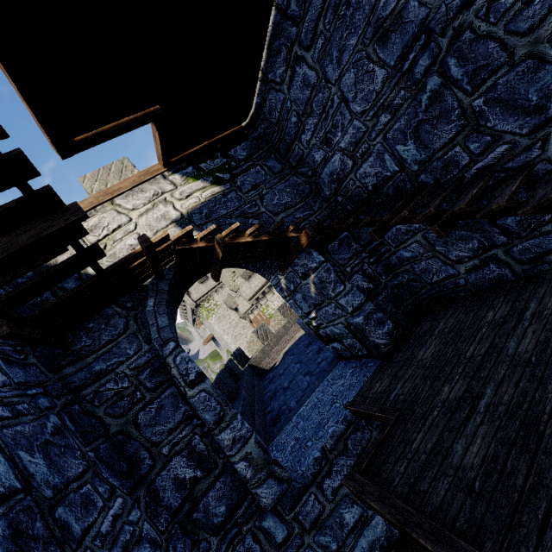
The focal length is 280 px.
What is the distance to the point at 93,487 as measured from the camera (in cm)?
304

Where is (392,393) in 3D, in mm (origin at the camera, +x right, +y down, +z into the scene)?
(1847, 1875, 4395)

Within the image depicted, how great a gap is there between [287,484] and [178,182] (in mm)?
5768

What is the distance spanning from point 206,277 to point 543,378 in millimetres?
40272

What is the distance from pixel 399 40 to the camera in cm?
365

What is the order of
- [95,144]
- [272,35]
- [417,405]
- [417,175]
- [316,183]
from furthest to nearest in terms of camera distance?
[316,183] → [272,35] → [417,175] → [95,144] → [417,405]

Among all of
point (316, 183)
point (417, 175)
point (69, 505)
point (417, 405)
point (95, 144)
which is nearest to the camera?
point (69, 505)

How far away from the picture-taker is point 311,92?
5.02m

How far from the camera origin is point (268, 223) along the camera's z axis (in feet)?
19.0

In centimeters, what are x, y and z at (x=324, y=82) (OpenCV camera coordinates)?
(83, -331, 472)

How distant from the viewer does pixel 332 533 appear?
14.3 ft

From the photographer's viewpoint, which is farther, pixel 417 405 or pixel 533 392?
pixel 417 405

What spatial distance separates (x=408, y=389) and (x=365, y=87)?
4.70 metres

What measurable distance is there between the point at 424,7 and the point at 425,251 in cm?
359

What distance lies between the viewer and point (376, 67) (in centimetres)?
403

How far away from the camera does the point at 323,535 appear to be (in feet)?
14.1

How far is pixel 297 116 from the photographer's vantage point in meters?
5.56

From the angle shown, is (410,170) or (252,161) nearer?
(410,170)

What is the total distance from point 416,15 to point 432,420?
4.93 metres

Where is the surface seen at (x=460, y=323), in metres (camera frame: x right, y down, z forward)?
(3.06, 0.80, 4.59)

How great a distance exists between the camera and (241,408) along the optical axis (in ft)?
22.3

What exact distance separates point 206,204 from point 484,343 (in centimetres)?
523

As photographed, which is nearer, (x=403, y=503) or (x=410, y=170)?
(x=403, y=503)
